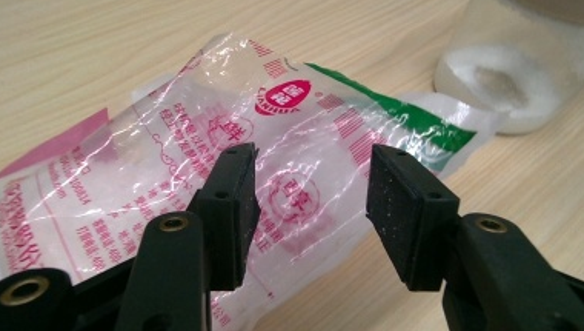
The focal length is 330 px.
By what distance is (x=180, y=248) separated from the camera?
64 millimetres

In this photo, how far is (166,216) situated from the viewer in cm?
7.4

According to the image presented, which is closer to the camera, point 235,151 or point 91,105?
point 235,151

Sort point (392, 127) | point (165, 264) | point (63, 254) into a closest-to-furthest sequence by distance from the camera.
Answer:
point (165, 264) → point (63, 254) → point (392, 127)

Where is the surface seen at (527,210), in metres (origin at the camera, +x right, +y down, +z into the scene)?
(0.129, 0.024, 0.181)

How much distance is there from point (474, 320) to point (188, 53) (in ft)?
0.79

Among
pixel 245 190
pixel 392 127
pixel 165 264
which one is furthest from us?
pixel 392 127

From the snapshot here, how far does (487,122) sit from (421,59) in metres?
0.14

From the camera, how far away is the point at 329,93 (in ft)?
0.50

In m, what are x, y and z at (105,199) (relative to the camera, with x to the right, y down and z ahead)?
(-0.068, 0.012, 0.120)

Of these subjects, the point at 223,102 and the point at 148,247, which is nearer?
the point at 148,247

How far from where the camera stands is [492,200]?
0.18 metres

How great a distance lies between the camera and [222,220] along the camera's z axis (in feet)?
0.25

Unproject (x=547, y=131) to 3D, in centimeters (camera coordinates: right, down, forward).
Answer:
(16.5, -2.2, 21.5)

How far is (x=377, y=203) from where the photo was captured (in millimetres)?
103

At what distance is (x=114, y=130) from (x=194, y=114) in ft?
0.10

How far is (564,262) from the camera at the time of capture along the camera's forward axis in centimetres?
16.5

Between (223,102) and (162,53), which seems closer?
(223,102)

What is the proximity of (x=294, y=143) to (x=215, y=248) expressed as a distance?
6.8cm

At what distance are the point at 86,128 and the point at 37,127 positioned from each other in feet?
0.21

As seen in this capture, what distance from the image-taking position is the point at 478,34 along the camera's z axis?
21.0 centimetres

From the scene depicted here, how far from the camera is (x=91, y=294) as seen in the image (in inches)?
2.48

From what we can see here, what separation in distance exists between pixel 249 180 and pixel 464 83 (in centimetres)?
18.4
